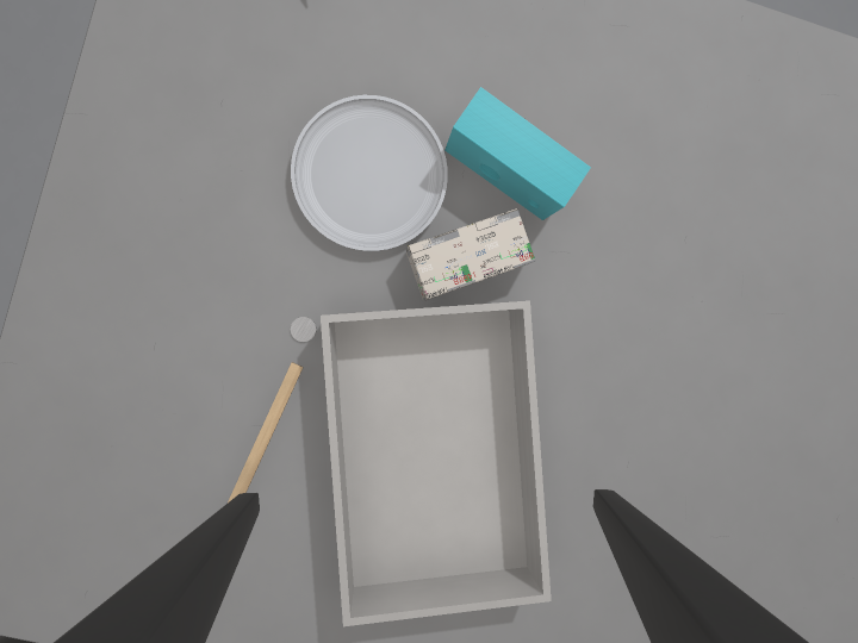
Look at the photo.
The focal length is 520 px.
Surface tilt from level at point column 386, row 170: 0°
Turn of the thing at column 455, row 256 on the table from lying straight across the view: 19°
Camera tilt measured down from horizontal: 85°
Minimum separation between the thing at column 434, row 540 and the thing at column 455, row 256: 0.7 cm
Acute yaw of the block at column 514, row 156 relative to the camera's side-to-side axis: 34°
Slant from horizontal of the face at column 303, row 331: 0°
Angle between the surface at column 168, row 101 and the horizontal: 0°
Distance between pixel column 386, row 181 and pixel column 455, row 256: 9.7 cm
